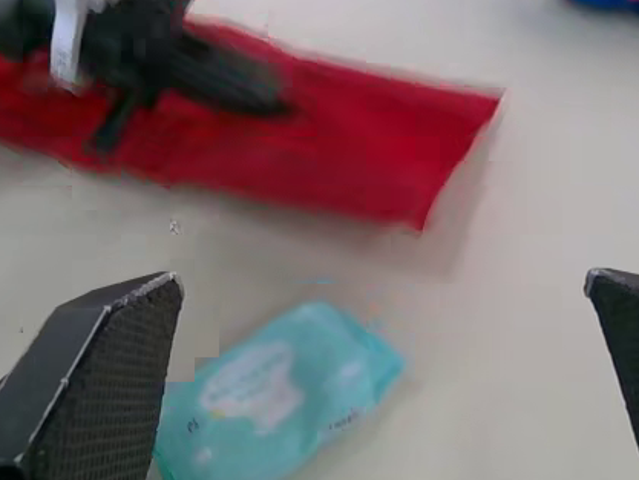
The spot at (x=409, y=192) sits 12 in from the camera.
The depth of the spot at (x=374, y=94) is 15 in.
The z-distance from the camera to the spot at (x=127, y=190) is 13 in.
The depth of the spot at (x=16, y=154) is 13 in.
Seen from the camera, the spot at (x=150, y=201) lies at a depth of 12 in.
